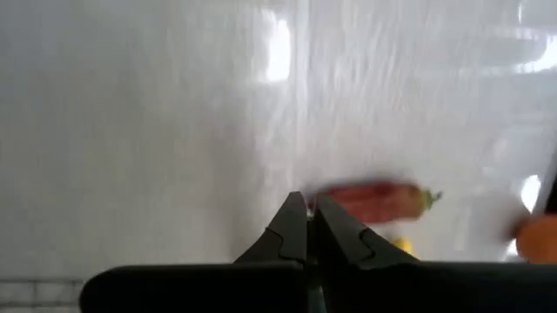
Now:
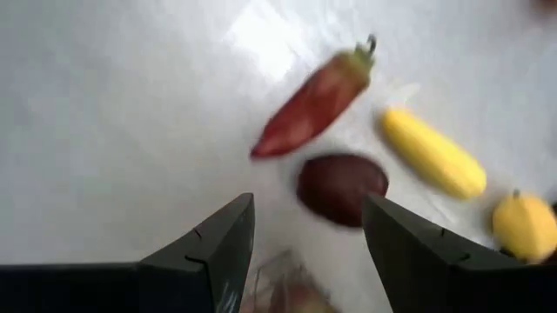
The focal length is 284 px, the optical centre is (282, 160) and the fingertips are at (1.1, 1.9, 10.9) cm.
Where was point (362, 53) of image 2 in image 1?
[429, 197]
